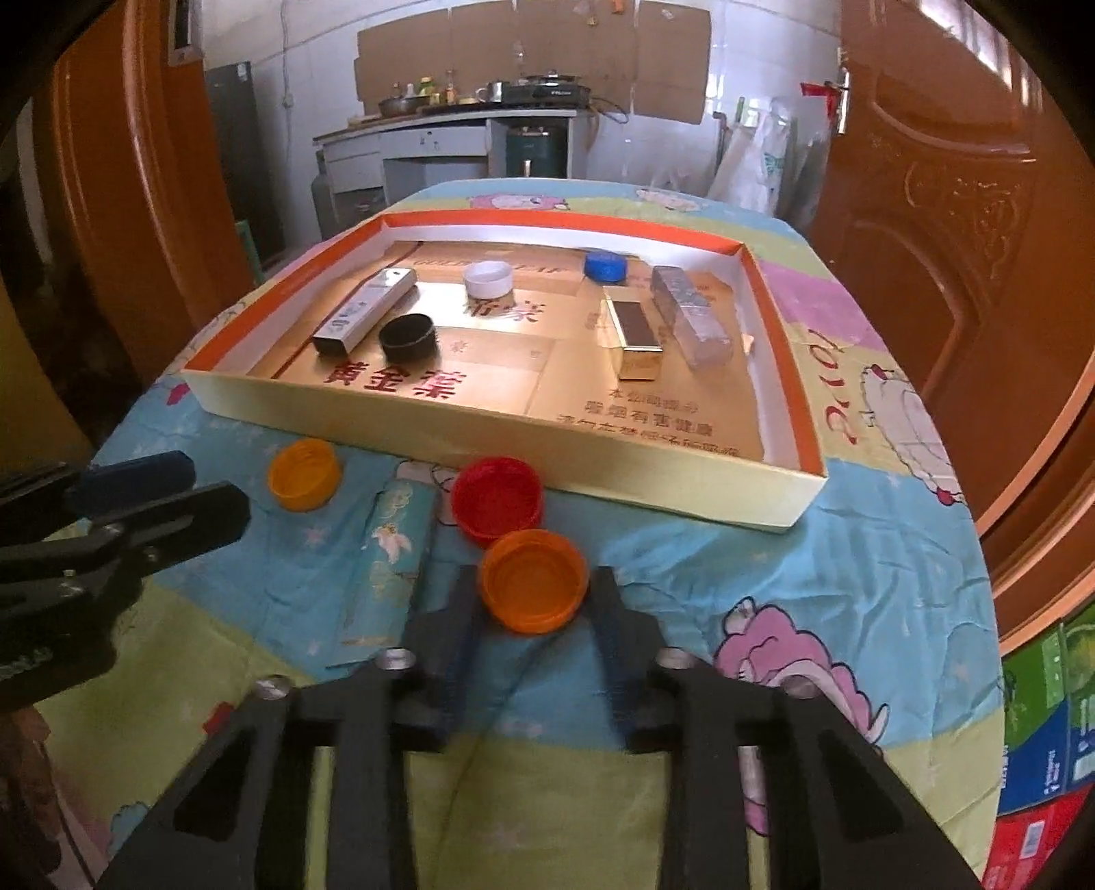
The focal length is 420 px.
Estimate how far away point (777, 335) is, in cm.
17.6
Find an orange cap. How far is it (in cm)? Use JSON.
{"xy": [534, 579], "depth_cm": 12.1}
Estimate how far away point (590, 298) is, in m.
0.235
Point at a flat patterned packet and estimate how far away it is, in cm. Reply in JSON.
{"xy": [386, 561], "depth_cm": 12.1}
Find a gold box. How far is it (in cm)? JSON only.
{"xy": [632, 338], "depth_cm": 17.8}
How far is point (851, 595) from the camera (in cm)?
11.8
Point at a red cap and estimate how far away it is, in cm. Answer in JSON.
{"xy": [497, 499], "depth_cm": 14.0}
